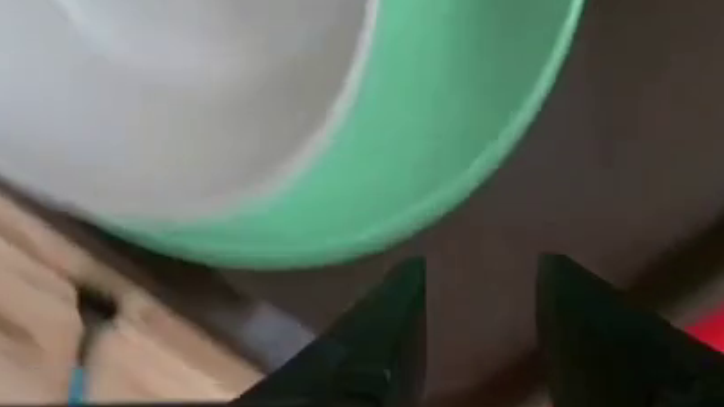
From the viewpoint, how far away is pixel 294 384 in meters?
0.062

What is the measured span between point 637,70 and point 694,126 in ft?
0.103

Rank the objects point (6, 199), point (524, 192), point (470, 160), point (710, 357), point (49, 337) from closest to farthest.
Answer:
1. point (710, 357)
2. point (470, 160)
3. point (524, 192)
4. point (6, 199)
5. point (49, 337)

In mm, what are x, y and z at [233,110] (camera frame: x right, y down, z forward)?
(-44, -33, 209)

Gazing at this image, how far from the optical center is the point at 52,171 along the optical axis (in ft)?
0.631

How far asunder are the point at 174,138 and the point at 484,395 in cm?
18.6

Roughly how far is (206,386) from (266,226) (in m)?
0.165

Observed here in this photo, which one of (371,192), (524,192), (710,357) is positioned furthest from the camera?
(524,192)

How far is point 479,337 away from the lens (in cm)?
27.4

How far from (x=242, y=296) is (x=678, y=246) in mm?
202

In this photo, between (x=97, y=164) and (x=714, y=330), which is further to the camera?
(x=714, y=330)

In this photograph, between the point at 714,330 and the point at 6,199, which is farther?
the point at 6,199

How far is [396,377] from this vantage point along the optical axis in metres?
0.066

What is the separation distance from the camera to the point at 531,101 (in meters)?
0.168

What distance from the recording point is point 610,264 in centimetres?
23.9

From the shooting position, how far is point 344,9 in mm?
201

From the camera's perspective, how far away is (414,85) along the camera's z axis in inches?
7.74

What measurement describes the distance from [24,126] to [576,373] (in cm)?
19.0

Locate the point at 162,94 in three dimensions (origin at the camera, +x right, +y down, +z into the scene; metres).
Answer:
(-0.072, -0.040, 0.217)

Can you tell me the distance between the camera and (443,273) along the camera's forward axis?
26.2cm

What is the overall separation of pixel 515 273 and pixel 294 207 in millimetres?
104

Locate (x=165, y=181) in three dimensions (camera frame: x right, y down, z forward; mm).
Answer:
(-61, -7, 189)

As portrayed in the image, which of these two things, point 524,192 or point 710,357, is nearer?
point 710,357
